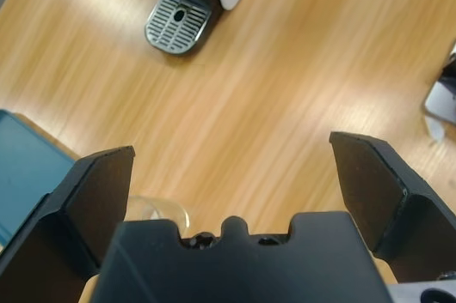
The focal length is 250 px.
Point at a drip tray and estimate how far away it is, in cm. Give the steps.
Position in the image: (177, 21)
Edges: (163, 49), (187, 1)
Size in pixels = √((187 − 163)² + (49 − 1)²) = 54 px
Physical size ≈ 7.3 cm
Depth = focal length × physical size / size in pixels = 250 × 7.3 / 54 = 33.8 cm
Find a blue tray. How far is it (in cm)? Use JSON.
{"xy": [9, 167], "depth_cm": 40.2}
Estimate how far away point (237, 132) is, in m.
0.336
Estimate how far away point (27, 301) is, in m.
0.062
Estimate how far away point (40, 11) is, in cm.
42.5
